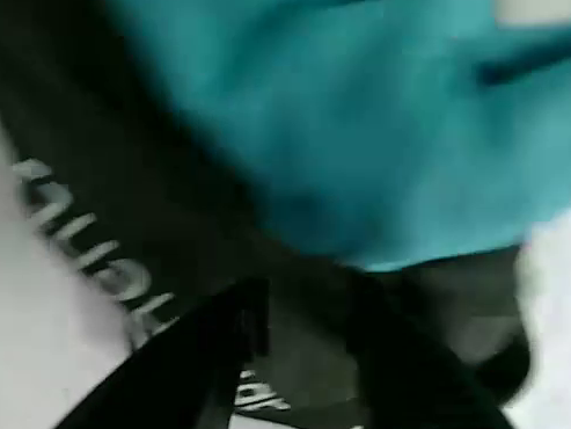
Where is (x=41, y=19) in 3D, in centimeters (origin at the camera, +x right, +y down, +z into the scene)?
(-6.7, -5.4, 14.6)

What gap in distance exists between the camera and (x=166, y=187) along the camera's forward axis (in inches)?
6.53

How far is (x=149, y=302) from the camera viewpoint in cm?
18.2

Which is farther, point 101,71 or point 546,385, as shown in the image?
point 546,385

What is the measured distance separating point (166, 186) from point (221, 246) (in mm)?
26

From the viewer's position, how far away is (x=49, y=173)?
0.163 meters

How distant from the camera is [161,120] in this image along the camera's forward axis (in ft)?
0.517

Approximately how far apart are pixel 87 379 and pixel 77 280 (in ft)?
0.152

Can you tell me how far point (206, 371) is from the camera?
0.328 ft

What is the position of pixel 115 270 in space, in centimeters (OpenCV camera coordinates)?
(-5.7, 1.9, 17.7)

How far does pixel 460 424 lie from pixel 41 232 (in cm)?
14.5

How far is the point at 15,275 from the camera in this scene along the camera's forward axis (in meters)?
0.186

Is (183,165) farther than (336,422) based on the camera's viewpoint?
No

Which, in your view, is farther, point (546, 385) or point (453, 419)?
point (546, 385)

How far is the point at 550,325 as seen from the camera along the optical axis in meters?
0.198

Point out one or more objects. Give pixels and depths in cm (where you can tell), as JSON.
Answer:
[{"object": "black shirt", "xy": [152, 209], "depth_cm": 16.8}, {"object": "teal shirt", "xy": [327, 95]}]

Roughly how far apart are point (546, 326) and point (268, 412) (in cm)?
11.2

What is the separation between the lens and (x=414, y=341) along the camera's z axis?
109mm
